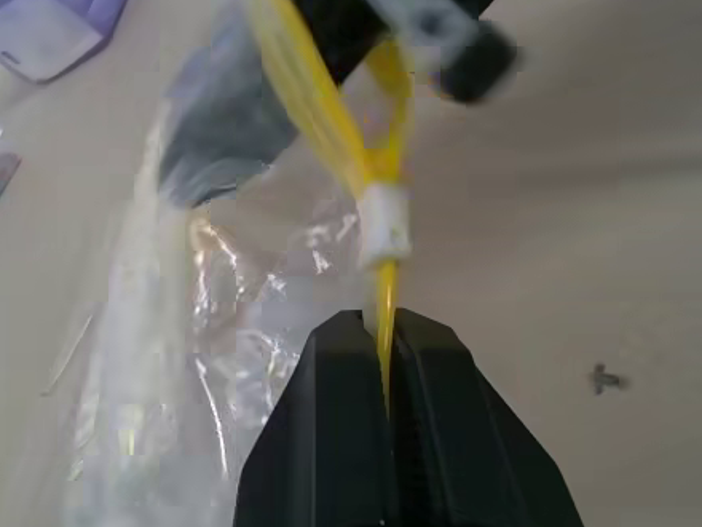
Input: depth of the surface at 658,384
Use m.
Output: 0.144
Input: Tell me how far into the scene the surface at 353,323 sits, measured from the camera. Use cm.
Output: 8.6
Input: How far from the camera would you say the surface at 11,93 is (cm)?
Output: 48.2
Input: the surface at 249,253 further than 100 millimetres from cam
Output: yes
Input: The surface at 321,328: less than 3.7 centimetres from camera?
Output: no
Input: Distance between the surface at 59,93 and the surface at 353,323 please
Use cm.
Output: 41.7
